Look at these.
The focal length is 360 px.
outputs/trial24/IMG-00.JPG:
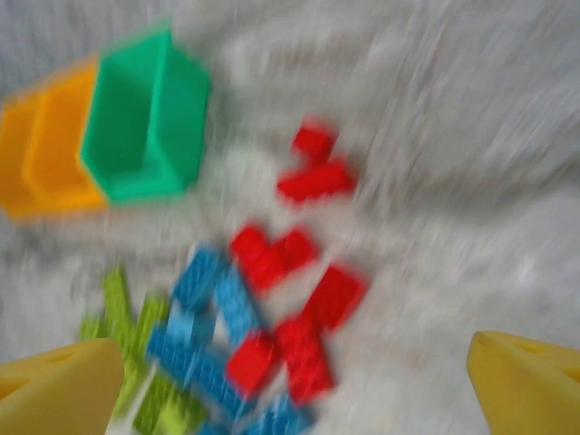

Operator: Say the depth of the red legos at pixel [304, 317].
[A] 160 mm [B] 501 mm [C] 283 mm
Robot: C
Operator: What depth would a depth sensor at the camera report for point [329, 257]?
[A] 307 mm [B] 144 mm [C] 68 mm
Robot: A
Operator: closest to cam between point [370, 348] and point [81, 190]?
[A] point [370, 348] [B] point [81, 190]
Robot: A
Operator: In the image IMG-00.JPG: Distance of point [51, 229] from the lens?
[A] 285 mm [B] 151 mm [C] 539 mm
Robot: C
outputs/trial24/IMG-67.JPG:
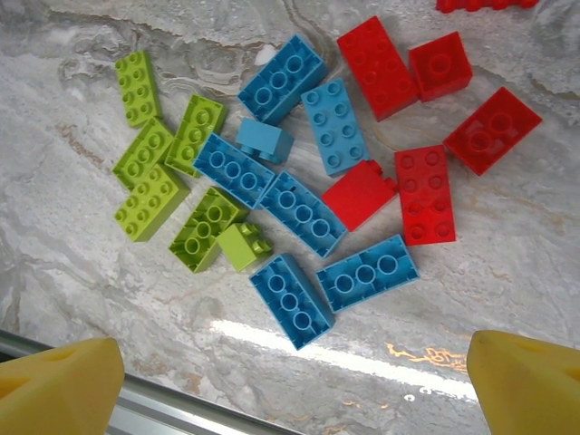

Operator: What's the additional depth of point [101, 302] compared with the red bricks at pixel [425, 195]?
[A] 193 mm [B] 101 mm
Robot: B
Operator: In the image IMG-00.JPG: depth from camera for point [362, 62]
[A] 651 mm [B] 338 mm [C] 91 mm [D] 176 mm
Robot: B
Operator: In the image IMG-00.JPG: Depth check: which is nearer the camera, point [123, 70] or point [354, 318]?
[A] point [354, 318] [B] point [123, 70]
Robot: A
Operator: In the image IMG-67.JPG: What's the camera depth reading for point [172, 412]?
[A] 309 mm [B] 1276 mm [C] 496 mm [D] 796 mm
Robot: A
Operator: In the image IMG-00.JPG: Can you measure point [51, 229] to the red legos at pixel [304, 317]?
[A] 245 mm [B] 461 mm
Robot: B
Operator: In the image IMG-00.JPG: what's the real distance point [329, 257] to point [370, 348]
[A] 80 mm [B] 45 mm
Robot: A
